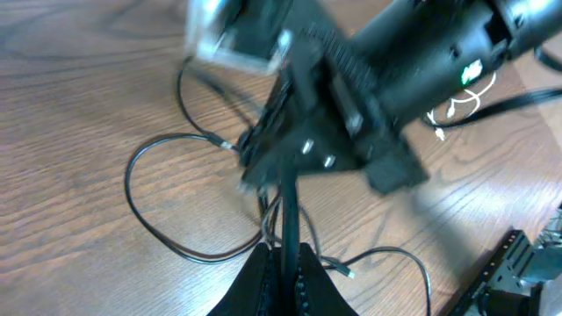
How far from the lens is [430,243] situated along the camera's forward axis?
1.663 ft

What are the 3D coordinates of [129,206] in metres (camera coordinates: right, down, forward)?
(-0.181, 0.057, 0.335)

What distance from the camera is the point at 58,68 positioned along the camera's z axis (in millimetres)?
339

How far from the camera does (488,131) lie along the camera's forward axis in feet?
2.15

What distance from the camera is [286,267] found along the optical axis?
7.8cm

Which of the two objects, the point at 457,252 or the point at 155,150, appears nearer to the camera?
the point at 155,150

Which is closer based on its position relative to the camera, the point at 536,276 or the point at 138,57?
the point at 138,57

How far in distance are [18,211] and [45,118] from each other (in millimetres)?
105

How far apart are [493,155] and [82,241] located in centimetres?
78.0

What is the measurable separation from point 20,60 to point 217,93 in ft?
0.74

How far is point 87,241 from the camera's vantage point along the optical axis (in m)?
0.31

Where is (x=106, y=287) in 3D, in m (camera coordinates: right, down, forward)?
(-0.193, 0.141, 0.308)

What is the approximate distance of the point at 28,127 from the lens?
31.4 cm

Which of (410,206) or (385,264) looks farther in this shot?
(410,206)

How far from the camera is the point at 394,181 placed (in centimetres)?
14.8

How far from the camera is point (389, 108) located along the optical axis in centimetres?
13.6

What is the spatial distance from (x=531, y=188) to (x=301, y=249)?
2.720ft

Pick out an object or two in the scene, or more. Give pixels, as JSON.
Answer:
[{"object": "black cable", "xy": [288, 206]}]
